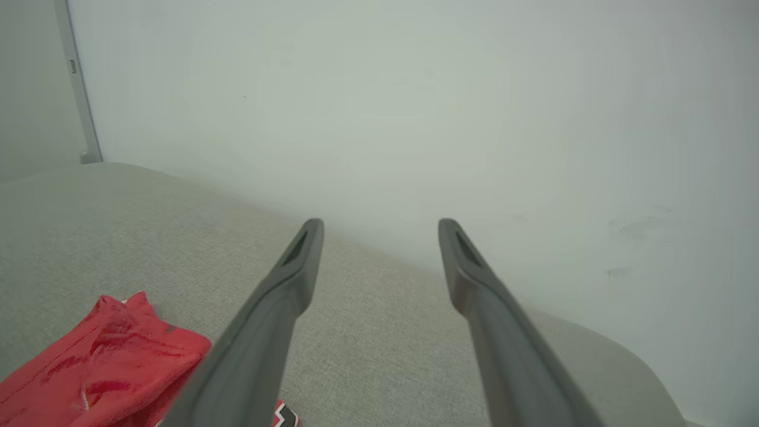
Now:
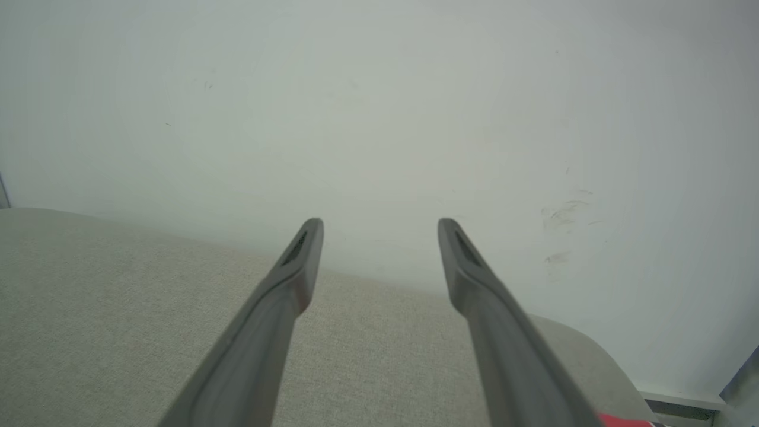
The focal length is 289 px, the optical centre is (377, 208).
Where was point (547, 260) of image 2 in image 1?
[607, 271]
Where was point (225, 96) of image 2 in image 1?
[300, 74]
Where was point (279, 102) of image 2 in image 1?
[351, 83]
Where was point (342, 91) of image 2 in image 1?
[415, 75]
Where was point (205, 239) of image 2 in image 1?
[269, 206]
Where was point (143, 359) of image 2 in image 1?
[229, 317]
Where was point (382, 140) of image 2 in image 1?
[450, 129]
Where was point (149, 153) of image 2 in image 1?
[226, 122]
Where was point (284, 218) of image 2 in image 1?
[343, 196]
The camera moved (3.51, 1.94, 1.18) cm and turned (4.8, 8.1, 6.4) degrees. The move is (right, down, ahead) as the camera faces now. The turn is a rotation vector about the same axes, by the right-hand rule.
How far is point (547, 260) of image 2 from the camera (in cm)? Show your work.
Same point in image 1: (607, 271)
Lens distortion: small
With the camera's turn undone = (607, 271) rotated by (-4.8, -8.1, -6.4) degrees = (556, 267)
Parallax in x = 556 − 547 = 9 px, too small to triangulate
Depth by eye ≈ 59.0 cm
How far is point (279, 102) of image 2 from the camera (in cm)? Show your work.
Same point in image 1: (351, 83)
Lens distortion: small
With the camera's turn undone = (351, 83) rotated by (-4.8, -8.1, -6.4) degrees = (298, 114)
Parallax in x = 298 − 279 = 19 px
Pixels from centre = 298 − 377 = -79 px
Depth = (focal length × move right − pixels from centre × move ahead) / parallax = (289 × 3.51 − (-79) × 1.18) / 19 = (1014.39 − (-93.22)) / 19 = 1107.61 / 19 = 58.3 cm
